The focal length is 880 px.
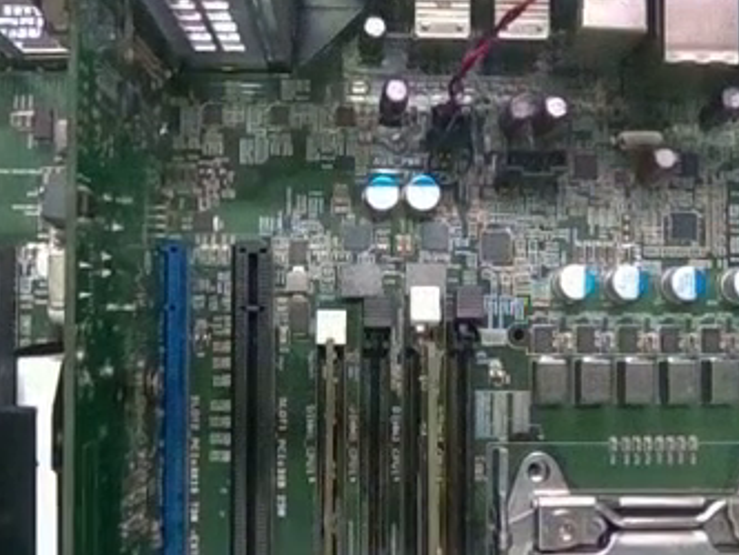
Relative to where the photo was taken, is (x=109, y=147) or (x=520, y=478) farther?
(x=520, y=478)

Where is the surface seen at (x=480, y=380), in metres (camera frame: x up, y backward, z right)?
(-0.025, -0.210, 0.027)

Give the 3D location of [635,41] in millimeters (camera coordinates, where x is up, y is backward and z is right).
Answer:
(52, -193, 58)

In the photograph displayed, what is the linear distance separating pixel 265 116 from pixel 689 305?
11.2 cm

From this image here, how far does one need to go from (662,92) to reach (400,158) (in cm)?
6.4

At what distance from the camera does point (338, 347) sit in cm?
19.9

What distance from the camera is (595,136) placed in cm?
21.4

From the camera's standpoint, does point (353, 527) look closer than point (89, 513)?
No

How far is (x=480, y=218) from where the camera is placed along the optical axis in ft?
0.696

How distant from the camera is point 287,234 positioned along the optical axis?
21.1 centimetres

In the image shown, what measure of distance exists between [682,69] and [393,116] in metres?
0.066

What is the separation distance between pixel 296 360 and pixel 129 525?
5.7 cm

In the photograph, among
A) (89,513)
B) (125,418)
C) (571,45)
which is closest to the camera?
(89,513)

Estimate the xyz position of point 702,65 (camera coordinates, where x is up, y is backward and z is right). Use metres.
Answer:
(0.045, -0.189, 0.072)

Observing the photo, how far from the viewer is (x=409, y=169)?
212mm

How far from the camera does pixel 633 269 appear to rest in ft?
0.668

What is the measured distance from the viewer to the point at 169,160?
0.693 ft

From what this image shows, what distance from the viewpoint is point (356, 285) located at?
8.13 inches

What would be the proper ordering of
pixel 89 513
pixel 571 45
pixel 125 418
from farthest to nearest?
pixel 571 45, pixel 125 418, pixel 89 513

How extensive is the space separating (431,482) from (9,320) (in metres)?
0.106

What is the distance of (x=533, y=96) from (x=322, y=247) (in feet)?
0.204

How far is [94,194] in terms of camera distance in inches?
5.75

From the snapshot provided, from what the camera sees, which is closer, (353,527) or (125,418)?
(125,418)
